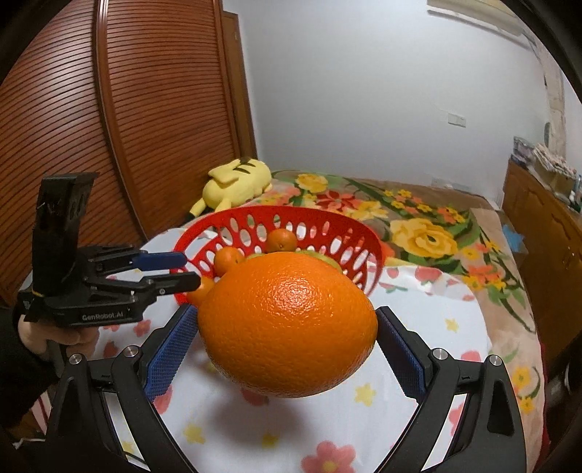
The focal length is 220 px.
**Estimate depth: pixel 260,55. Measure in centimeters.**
approximately 158.6 cm

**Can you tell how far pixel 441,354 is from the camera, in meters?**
approximately 0.061 m

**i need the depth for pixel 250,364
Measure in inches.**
approximately 3.1 in

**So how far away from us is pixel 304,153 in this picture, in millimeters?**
approximately 2088 mm

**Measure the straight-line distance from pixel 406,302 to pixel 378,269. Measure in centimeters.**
approximately 12.8 cm

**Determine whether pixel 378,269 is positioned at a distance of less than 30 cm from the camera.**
yes

